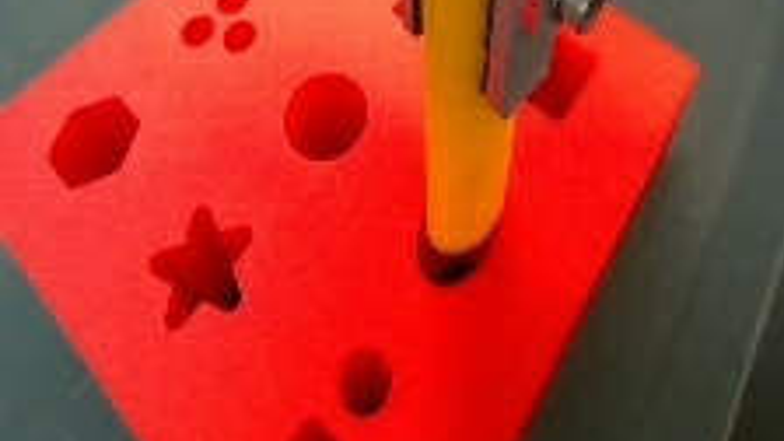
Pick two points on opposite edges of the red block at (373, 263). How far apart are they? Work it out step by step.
Physical size ≈ 22.9 cm
Edge pixels: (57, 66), (547, 372)
Size in pixels = sqrt((547 - 57)^2 + (372 - 66)^2) = 578 px
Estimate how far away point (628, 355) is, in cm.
23.6
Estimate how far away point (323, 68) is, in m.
0.242
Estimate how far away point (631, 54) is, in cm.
24.8
